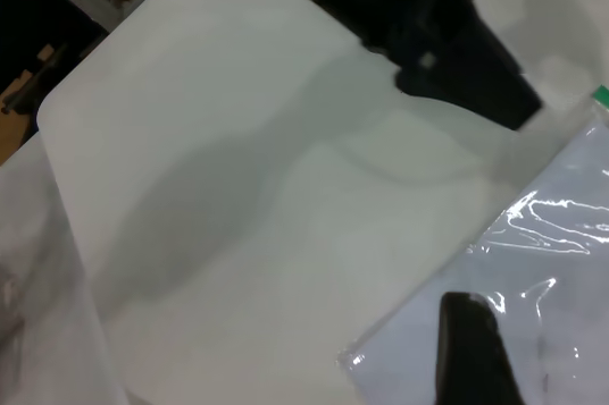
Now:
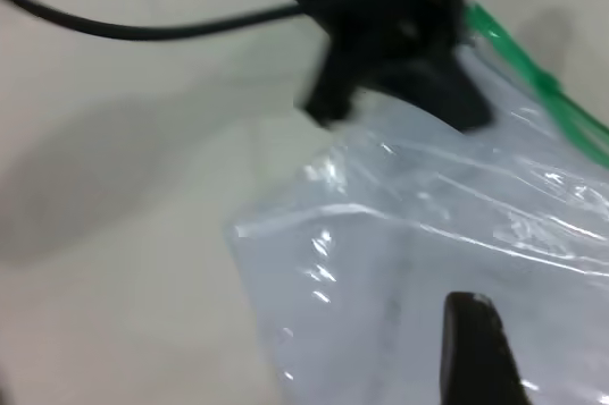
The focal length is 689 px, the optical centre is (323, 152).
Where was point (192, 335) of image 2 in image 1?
[334, 378]
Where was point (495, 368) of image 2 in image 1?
on the gripper
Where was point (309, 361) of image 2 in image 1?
hidden
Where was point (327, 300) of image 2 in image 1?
hidden
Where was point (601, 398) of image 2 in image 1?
out of view
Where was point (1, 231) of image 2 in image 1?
[150, 287]
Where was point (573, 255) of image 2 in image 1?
out of view
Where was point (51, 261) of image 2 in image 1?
[197, 312]
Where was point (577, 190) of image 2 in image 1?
out of view
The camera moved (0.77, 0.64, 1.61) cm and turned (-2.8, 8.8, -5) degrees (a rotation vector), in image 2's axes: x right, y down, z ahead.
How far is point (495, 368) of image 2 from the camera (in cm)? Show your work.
Same point in image 1: it moves with the camera, so can't triangulate
Estimated depth ≈ 9.7 cm
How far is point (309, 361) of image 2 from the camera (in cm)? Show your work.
Same point in image 1: hidden, so can't triangulate
Estimated depth ≈ 37.6 cm
